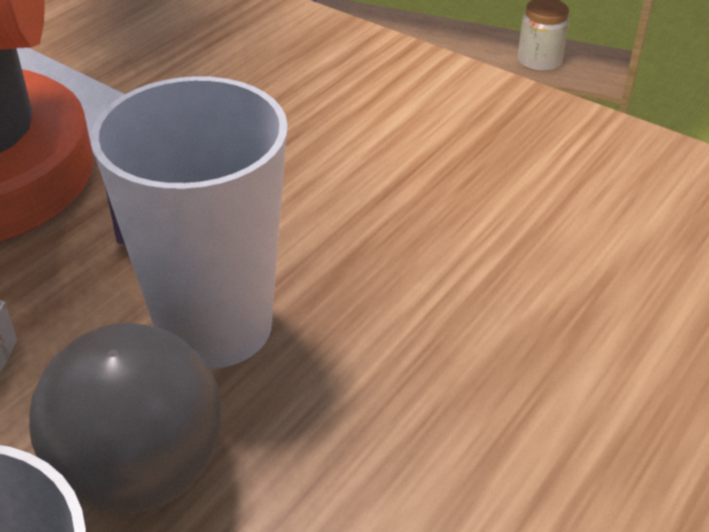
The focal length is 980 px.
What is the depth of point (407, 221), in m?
0.52
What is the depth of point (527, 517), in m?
0.39
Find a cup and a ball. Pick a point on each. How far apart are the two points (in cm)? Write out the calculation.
Cup: at (199, 226), depth ≈ 37.5 cm
Ball: at (127, 417), depth ≈ 34.2 cm
Gap in the image plane ≈ 7.1 cm
Depth gap = 37.5 − 34.2 = 3.3 cm
Straight-line distance = √(gap in the image plane² + depth gap²) = √(7.1² + 3.3²) = 7.8 cm
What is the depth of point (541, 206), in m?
0.53
